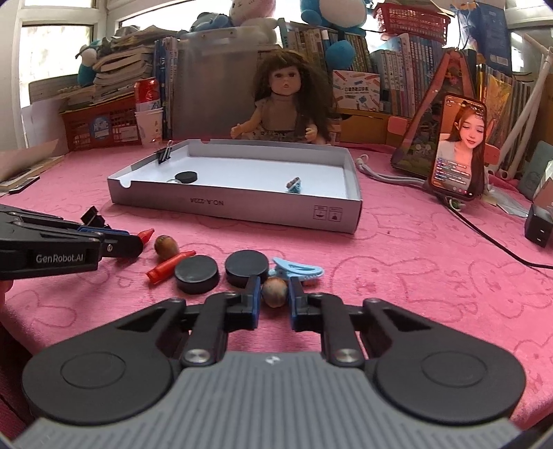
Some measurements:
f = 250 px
Operator: What distance separates the point at (368, 134) from the brown nut @ (275, 291) (centimeters)?
Robot: About 54.3 cm.
Operator: how far away is the brown nut @ (275, 291) from the camera in this shot
Measure in centimeters.
Robot: About 16.1 cm.
Operator: What's the distance to the point at (227, 380) from the camera position (centimeters)?
Robot: About 4.8 cm.
Operator: Tell me how far into the scene the point at (156, 267) sits, measured from the camera. Measure in centimeters.
Robot: About 18.1 cm.
Operator: Along the viewing direction, how far away is the point at (368, 134) (centimeters)?
Robot: About 57.9 cm.
Operator: The point at (100, 93) and the point at (285, 144): which of them is farther from the lens?
Robot: The point at (100, 93).
Operator: The point at (337, 165) — depth (centimeters)?
Robot: About 43.7 cm.
